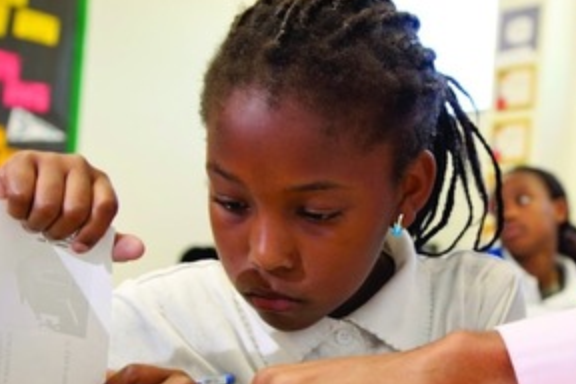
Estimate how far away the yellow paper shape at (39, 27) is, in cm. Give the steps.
Edges: (12, 21), (60, 32)
Actual size ≈ 19.7 cm
Apparent size = √((60 − 12)² + (32 − 21)²) = 49 px
Focal length ≈ 1160 px
Distance = focal length × actual size ÷ apparent size = 1160 × 19.7 ÷ 49 = 466.4 cm
